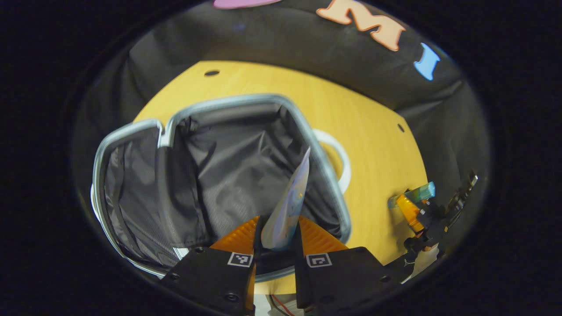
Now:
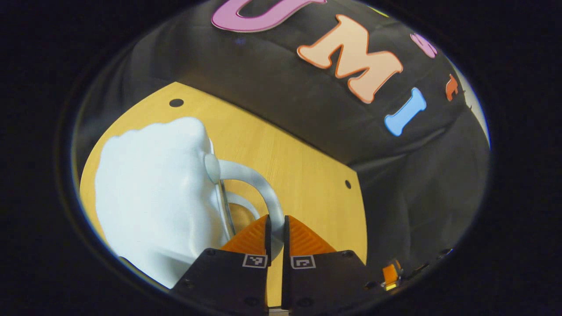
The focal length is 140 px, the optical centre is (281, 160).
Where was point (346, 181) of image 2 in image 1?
[398, 124]
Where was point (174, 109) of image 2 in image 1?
[212, 78]
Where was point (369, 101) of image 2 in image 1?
[395, 49]
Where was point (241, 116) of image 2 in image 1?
[283, 75]
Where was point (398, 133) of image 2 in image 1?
[430, 78]
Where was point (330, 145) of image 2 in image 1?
[375, 93]
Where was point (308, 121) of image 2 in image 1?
[349, 70]
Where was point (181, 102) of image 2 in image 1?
[216, 71]
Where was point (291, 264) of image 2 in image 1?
on the gripper
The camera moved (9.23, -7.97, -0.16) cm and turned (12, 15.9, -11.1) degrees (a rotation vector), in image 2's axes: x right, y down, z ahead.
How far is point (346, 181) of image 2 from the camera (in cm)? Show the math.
Same point in image 1: (398, 124)
Lens distortion: too large to triangulate
Estimated depth: about 64.9 cm
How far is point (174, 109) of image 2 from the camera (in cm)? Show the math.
Same point in image 1: (212, 78)
Lens distortion: too large to triangulate
Estimated depth: about 34.6 cm
